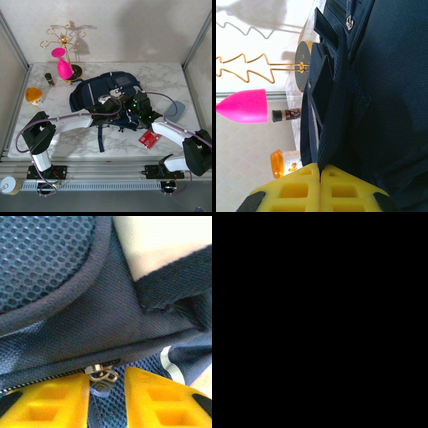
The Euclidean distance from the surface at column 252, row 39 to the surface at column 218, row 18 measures 0.112 m.
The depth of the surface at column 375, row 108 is 0.121 m.
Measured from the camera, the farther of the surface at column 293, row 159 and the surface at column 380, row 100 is the surface at column 293, row 159.
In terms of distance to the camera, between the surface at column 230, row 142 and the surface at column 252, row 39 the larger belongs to the surface at column 230, row 142.
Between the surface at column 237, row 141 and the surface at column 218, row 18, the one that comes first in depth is the surface at column 218, row 18.
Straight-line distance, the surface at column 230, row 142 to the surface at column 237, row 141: 0.025 m.
